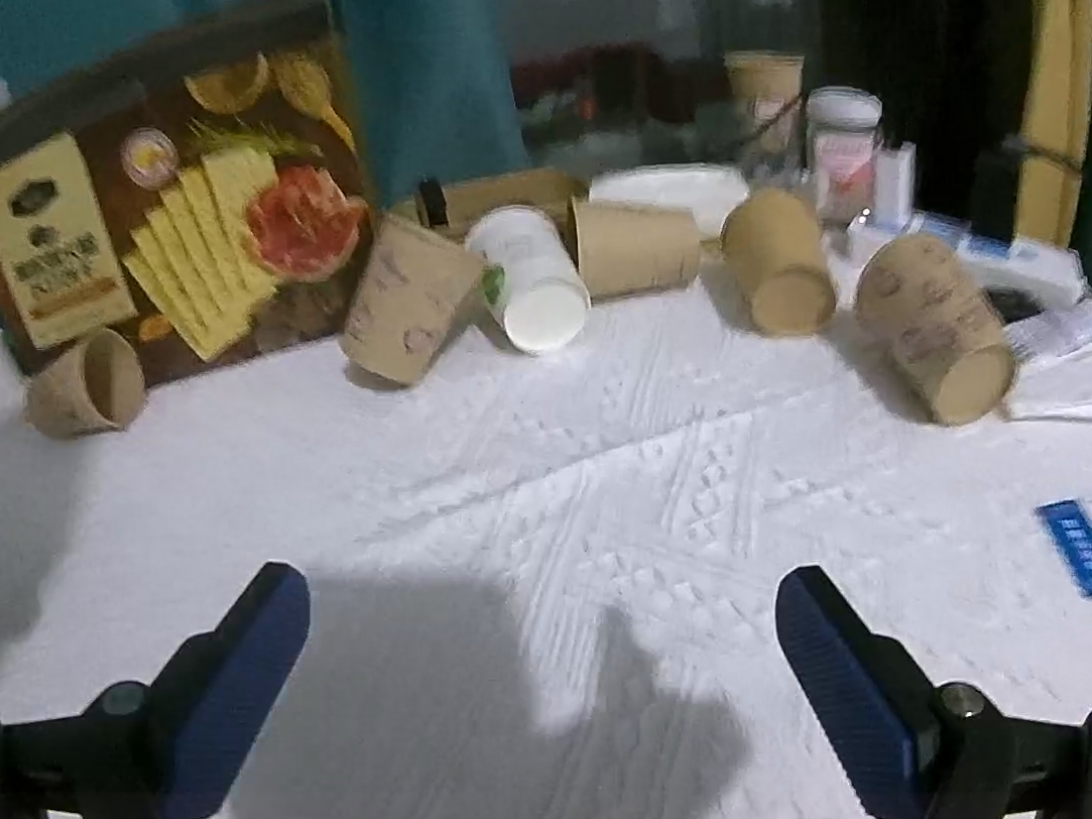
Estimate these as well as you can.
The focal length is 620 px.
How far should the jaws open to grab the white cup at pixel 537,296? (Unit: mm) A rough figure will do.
approximately 58 mm

